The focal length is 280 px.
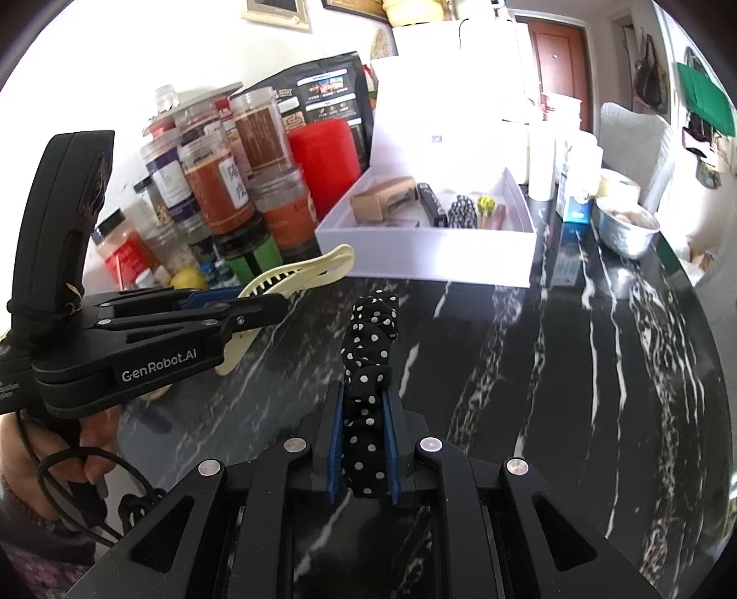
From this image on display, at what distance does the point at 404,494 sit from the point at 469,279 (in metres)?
0.243

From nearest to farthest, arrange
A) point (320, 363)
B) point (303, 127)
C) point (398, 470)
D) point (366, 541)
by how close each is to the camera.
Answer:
point (398, 470) < point (366, 541) < point (320, 363) < point (303, 127)

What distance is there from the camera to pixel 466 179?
0.389m

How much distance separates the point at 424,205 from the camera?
365mm

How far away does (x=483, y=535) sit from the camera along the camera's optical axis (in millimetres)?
41

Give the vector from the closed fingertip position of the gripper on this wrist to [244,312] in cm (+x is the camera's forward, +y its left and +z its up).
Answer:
(1.4, 6.5, 3.8)

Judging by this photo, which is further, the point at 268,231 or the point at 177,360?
the point at 268,231

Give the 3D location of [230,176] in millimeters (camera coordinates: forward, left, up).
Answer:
(264, 147, 154)

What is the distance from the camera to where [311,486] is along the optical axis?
2.47 inches

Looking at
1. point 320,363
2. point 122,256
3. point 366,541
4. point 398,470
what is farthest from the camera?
point 122,256

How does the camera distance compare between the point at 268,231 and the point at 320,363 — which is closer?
the point at 320,363

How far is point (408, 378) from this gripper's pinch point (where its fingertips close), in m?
0.090

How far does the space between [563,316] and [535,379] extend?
3.10 inches

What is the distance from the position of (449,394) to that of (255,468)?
0.527 feet

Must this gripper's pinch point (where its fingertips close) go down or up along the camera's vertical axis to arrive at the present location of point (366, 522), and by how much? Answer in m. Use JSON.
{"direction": "down", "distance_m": 0.092}

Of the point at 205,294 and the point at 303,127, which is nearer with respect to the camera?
the point at 205,294

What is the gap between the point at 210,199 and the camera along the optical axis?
265mm

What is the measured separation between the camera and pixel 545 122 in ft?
0.949

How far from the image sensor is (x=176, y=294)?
0.152 meters

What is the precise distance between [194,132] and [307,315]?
0.905 ft

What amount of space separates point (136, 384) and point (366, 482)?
0.303 feet

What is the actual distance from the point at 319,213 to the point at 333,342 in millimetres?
234

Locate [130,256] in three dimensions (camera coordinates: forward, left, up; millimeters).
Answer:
(273, 303, 76)

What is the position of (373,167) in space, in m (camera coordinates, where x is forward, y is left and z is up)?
(0.424, -0.019, 0.244)

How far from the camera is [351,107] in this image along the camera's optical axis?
0.391m

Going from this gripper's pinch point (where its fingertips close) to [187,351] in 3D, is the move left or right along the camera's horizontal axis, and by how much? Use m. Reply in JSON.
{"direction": "left", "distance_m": 0.067}

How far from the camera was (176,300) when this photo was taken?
0.153 meters
